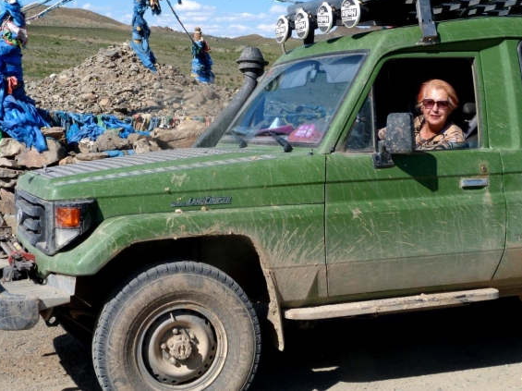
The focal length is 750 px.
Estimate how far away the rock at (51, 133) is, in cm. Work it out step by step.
Edge pixels: (42, 133), (64, 133)
Real size ≈ 27.1 cm
Apparent size = 64 - 42 = 22 px
Depth = focal length · real size / apparent size = 750 · 27.1 / 22 = 923.9 cm
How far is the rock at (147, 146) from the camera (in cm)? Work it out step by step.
Edge pixels: (133, 148), (157, 144)
Real size ≈ 28.9 cm
Apparent size = √((157 - 133)² + (148 - 144)²) = 24 px
Depth = focal length · real size / apparent size = 750 · 28.9 / 24 = 903.1 cm
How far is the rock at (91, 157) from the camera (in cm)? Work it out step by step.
Edge pixels: (75, 157), (108, 155)
Real size ≈ 37.2 cm
Apparent size = √((108 - 75)² + (157 - 155)²) = 33 px
Depth = focal length · real size / apparent size = 750 · 37.2 / 33 = 845.5 cm
